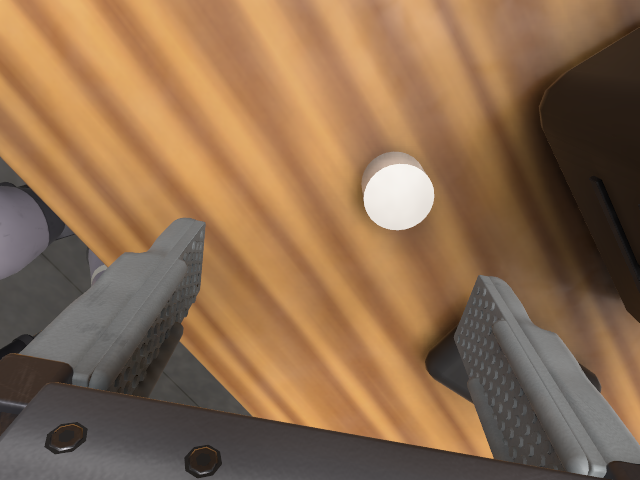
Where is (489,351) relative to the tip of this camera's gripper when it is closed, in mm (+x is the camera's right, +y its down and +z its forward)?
(46, 19, -23)

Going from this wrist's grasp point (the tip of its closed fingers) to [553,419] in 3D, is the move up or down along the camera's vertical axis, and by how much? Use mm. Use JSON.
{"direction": "down", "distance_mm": 23}

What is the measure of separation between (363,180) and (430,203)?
0.05 m

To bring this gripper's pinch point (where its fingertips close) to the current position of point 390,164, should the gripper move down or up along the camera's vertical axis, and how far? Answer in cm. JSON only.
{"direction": "up", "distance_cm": 6.1}

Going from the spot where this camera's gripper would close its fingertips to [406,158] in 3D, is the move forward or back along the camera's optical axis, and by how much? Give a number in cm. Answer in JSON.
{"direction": "forward", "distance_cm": 12.2}

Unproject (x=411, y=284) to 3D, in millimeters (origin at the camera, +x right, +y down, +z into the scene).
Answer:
(71, 34, 332)

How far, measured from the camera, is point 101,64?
0.27 meters

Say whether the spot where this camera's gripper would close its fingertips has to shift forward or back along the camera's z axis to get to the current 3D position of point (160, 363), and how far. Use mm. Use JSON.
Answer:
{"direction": "back", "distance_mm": 38}

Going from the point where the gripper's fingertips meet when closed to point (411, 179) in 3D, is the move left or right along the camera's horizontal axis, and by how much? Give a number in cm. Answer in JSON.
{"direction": "right", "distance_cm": 5.0}

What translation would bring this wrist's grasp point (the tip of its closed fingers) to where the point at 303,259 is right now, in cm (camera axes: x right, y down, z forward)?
(-1.8, 0.0, 17.4)

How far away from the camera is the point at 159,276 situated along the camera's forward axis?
0.361 feet

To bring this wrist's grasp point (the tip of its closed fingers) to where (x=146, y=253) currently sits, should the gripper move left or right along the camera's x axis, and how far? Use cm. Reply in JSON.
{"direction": "left", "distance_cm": 5.3}

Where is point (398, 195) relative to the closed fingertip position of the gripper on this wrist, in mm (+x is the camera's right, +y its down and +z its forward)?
(43, -43, 113)

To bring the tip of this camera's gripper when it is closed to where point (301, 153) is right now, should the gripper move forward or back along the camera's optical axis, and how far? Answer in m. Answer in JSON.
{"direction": "forward", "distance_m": 0.140}

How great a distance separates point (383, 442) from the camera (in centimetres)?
6.4

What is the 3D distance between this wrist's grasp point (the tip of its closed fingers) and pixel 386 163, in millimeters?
136

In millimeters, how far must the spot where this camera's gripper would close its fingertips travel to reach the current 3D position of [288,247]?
173

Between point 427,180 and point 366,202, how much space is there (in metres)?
0.04

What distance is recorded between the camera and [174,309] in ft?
0.41

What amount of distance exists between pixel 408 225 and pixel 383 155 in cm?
5.0
